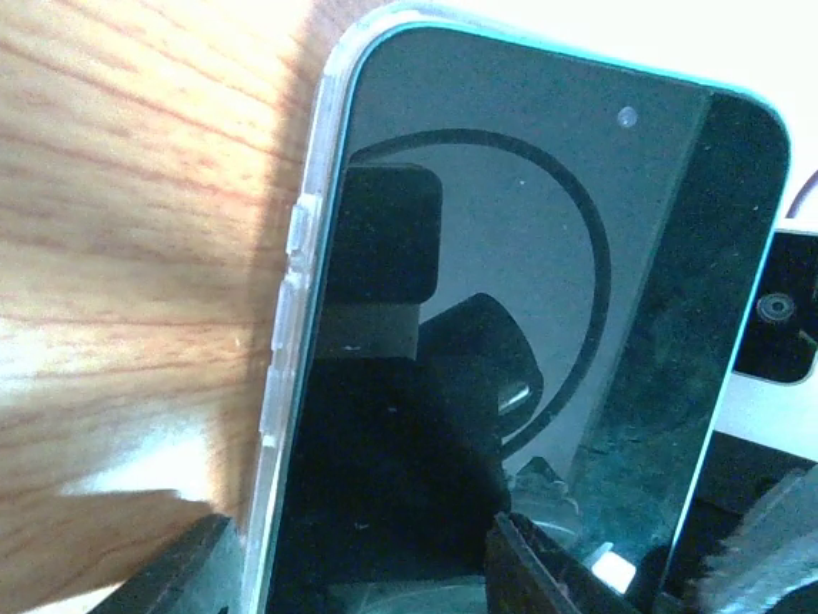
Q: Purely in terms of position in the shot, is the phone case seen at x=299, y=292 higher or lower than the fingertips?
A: The phone case seen at x=299, y=292 is higher in the shot.
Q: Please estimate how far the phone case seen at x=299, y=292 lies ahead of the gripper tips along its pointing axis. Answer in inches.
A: 0.7 in ahead.
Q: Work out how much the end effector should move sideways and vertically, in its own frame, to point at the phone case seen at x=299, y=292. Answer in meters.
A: The gripper should go 0.011 m left and 0.040 m up.
